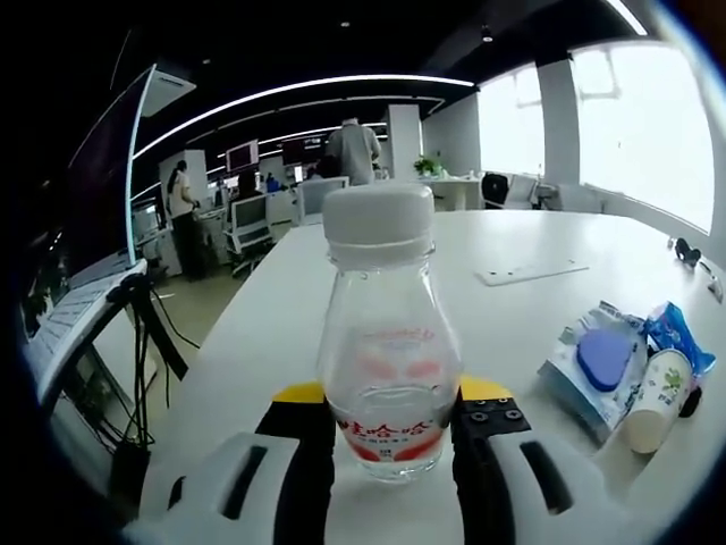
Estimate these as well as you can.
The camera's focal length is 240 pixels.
<question>How far into the scene is the surface at (515, 183), counting from the camera? [feet]</question>
<answer>Around 6.5 ft</answer>
<question>Does the camera see the surface at (438, 263) at a greater distance than the white bench at (545, 243)? True or false?</question>
<answer>False</answer>
<question>Which has the larger depth value, the surface at (235, 224) or the surface at (533, 395)?</question>
<answer>The surface at (235, 224)</answer>
<question>What distance is there between the white bench at (545, 243) and the surface at (397, 177)? [feet]</question>
<answer>Around 16.7 ft</answer>
